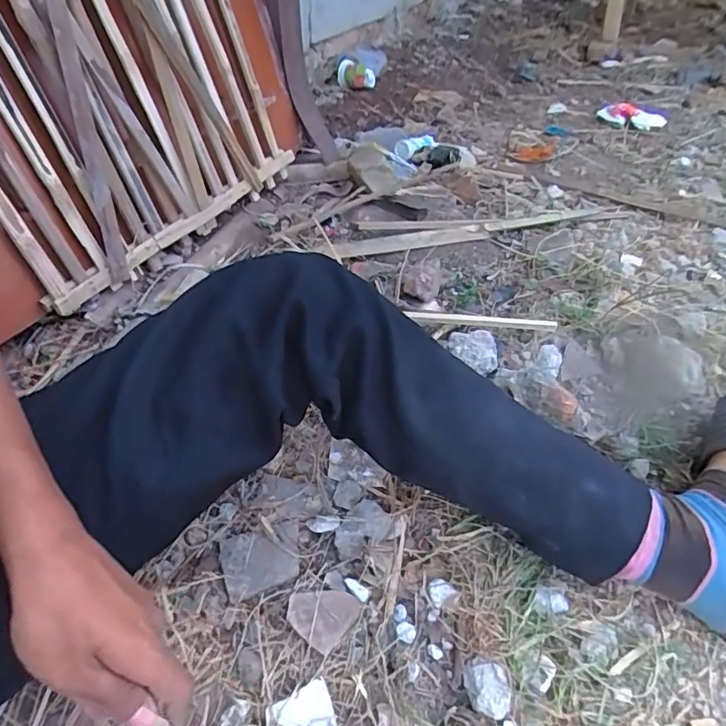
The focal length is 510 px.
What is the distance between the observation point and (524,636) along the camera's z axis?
0.406m

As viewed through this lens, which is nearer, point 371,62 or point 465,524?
point 465,524

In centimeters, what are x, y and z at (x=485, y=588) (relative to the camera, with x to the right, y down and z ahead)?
(10.5, 19.3, 43.6)

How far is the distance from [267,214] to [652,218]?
2.228 feet

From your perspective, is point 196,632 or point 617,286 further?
point 617,286

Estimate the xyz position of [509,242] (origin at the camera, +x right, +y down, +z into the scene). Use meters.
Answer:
(0.231, -0.190, 0.806)

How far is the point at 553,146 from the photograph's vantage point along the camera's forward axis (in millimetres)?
1108

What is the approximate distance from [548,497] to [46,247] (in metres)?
0.602

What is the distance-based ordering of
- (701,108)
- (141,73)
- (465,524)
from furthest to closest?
(701,108) → (141,73) → (465,524)

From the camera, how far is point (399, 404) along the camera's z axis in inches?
16.04

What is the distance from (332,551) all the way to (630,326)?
48.0cm

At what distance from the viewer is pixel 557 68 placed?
1.503 meters

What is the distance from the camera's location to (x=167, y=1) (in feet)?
2.250

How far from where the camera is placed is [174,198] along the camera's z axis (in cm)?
71.5

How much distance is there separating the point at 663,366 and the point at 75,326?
72.1 centimetres

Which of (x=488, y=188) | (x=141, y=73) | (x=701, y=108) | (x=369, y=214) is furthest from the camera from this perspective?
(x=701, y=108)

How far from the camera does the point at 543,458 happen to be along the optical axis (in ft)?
1.297

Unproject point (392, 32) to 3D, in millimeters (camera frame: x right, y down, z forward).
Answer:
(95, -1043, 1609)

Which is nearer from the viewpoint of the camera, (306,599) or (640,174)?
(306,599)

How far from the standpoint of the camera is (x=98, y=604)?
288 millimetres

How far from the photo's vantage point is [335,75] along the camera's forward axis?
134.2 centimetres

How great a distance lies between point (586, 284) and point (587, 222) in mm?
195

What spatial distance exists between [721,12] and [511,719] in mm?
2601
